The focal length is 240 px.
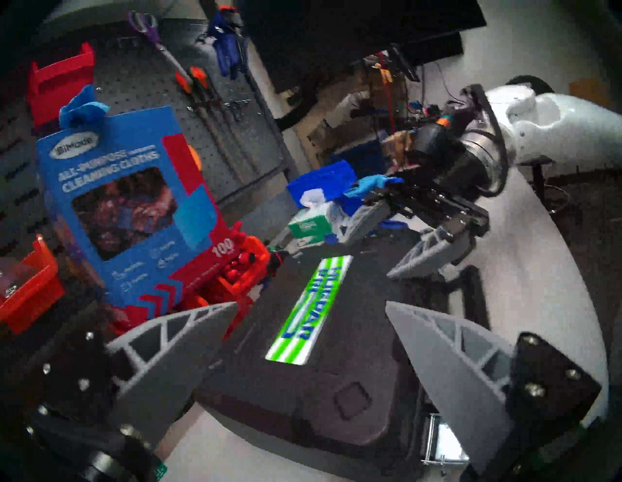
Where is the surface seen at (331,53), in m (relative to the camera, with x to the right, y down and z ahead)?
(0.048, -0.431, 0.487)

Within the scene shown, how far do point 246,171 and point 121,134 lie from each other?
40.1 cm

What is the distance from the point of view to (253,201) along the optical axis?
0.76m

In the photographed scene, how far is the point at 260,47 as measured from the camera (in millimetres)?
467

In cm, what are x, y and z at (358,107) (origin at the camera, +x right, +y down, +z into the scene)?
(35.4, -98.4, 164.5)

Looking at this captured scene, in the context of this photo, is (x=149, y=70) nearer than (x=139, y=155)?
No

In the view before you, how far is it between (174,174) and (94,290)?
19.2 centimetres

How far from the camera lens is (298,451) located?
151mm

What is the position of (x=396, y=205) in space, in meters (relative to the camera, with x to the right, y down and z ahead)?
(0.114, -0.049, 0.308)

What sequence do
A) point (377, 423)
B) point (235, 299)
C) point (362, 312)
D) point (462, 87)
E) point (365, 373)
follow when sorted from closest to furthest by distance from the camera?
1. point (377, 423)
2. point (365, 373)
3. point (362, 312)
4. point (235, 299)
5. point (462, 87)

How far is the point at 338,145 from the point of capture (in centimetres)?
118.3

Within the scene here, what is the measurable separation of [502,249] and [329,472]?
0.38 metres

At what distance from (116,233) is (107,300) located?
0.306ft

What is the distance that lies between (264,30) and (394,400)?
666 millimetres

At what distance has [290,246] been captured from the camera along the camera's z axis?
2.353 ft

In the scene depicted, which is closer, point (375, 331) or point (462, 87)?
point (375, 331)

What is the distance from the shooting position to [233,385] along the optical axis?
0.19 meters

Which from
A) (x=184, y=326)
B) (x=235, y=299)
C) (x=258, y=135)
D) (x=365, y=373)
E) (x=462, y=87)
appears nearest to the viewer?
(x=184, y=326)

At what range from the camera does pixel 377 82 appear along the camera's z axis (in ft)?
3.81

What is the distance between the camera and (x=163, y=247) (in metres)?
0.27

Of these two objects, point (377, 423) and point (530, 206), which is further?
point (530, 206)

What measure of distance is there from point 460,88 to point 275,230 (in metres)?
2.10

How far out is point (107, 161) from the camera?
222mm
